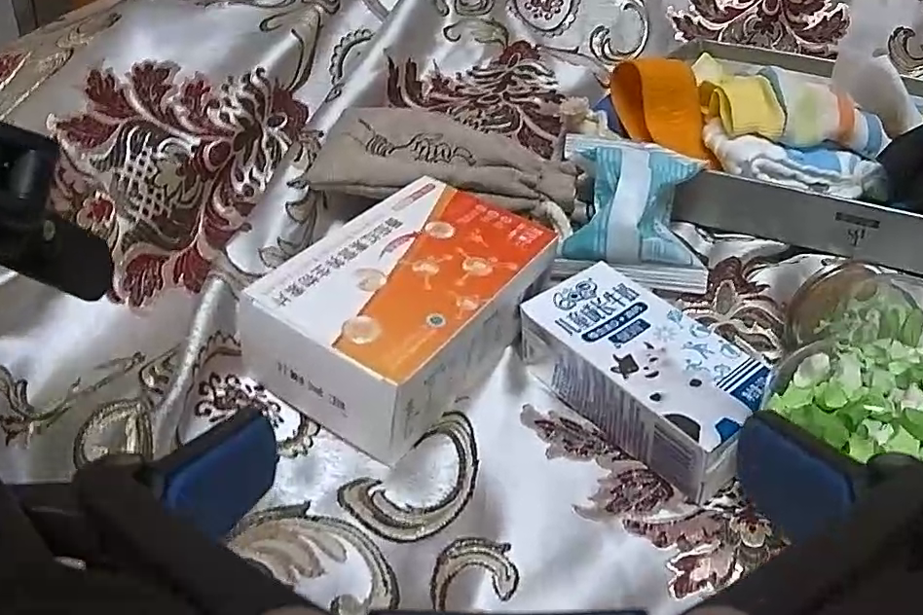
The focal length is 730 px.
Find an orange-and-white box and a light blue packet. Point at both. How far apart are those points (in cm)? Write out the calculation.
Orange-and-white box: at (401, 315), depth ≈ 26.8 cm
Light blue packet: at (631, 199), depth ≈ 33.4 cm
Difference in the image plane ≈ 10.8 cm
Depth difference = 33.4 - 26.8 = 6.6 cm
Straight-line distance = √(difference in the image plane² + depth difference²) = √(10.8² + 6.6²) = 12.7 cm
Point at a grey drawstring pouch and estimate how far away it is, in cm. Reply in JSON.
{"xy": [441, 160], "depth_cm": 39.3}
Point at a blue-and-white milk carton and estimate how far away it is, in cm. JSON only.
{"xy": [645, 364], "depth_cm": 28.5}
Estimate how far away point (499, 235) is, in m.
0.33
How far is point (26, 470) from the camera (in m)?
0.23
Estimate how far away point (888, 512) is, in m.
0.07
